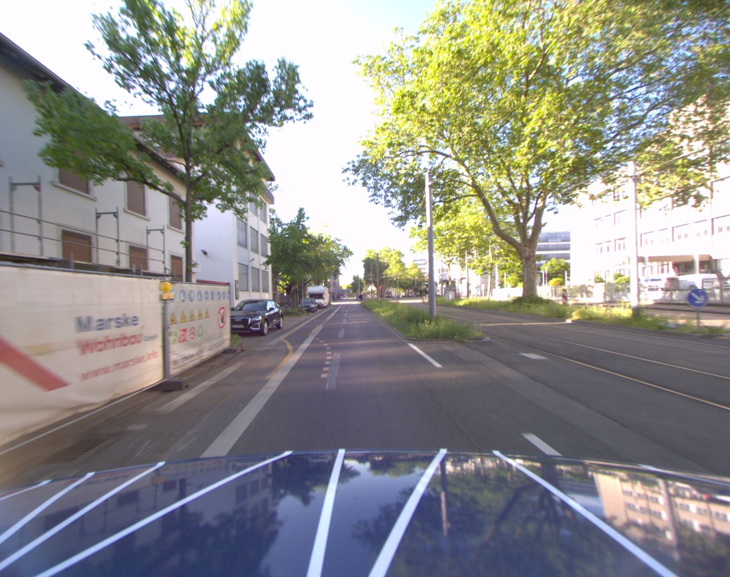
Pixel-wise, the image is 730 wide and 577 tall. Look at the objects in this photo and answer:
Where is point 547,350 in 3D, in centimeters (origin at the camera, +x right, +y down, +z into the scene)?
(498, 171, 865)

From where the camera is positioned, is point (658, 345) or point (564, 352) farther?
point (658, 345)

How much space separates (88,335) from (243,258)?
22.4m

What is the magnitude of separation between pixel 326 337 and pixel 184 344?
6414 mm

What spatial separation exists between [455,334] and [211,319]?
23.8 ft

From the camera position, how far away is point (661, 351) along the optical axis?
8.27 meters

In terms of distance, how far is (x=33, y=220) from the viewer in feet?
26.0

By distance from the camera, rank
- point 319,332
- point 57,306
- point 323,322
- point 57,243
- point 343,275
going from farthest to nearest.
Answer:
point 343,275 → point 323,322 → point 319,332 → point 57,243 → point 57,306

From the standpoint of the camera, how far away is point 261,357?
834cm

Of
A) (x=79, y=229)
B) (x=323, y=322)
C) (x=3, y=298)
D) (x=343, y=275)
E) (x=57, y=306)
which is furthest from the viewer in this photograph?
(x=343, y=275)

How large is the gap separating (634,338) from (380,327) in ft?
29.8

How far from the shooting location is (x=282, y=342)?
36.2ft

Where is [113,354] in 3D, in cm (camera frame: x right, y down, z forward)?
(-350, 91, 387)

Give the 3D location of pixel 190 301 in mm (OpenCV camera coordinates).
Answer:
(-3694, 284, 6028)

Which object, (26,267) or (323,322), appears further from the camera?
(323,322)

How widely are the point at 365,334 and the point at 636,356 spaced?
26.2ft

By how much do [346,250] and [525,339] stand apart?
126 feet

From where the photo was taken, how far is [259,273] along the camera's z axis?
29.1 meters

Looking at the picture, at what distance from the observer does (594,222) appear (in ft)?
170

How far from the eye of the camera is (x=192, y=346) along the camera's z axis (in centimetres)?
608

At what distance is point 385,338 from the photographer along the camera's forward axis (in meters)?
11.1

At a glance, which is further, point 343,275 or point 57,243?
point 343,275

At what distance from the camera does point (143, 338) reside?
4.51m
